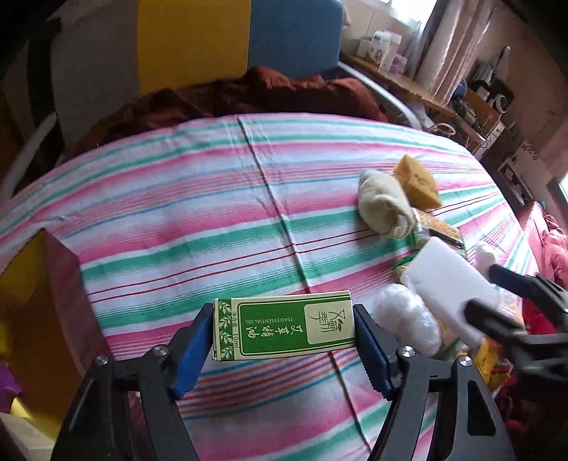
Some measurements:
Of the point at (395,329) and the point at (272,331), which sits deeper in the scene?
Looks like the point at (395,329).
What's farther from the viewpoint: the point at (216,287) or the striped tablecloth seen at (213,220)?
The striped tablecloth seen at (213,220) is the farther one.
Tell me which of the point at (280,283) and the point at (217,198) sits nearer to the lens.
The nearer one is the point at (280,283).
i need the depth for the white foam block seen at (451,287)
The depth is 14.1 centimetres.
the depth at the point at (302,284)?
Approximately 17.2 centimetres.
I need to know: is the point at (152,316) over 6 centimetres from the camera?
yes
